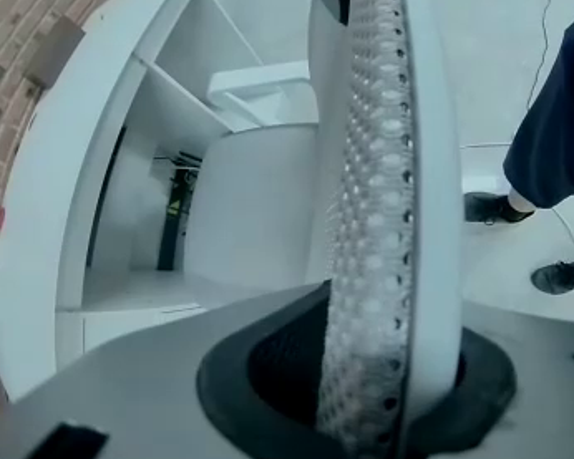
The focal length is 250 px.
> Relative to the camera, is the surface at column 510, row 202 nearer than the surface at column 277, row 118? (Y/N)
Y
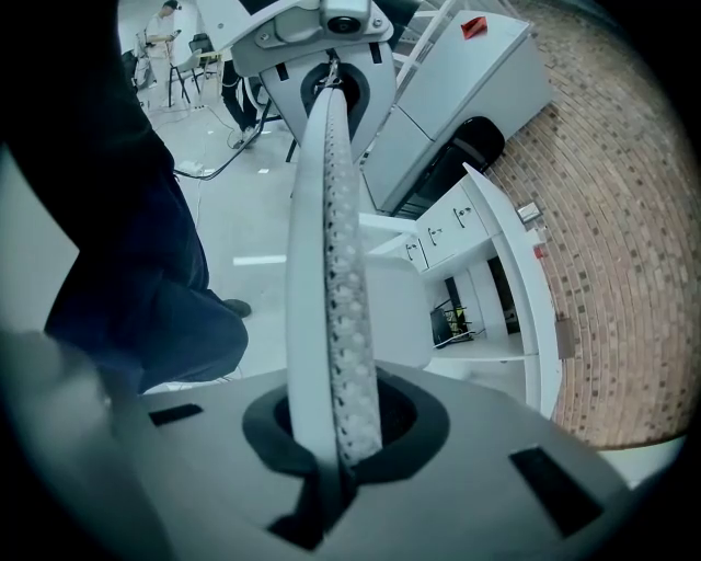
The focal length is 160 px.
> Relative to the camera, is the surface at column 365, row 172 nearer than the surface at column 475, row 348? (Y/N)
N
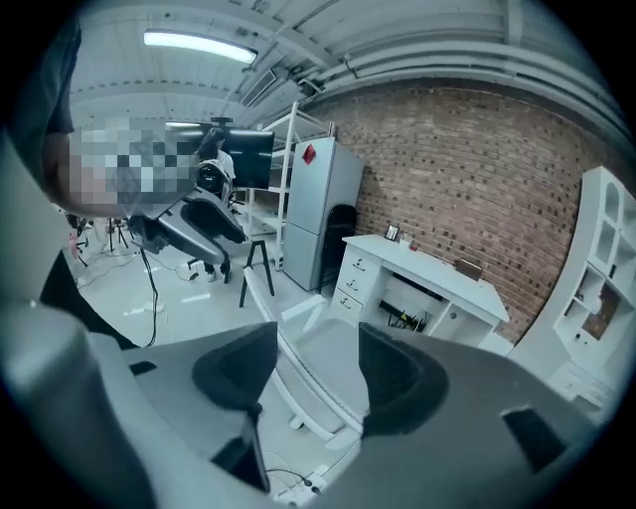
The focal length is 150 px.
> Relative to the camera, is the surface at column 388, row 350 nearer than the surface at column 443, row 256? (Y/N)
Y
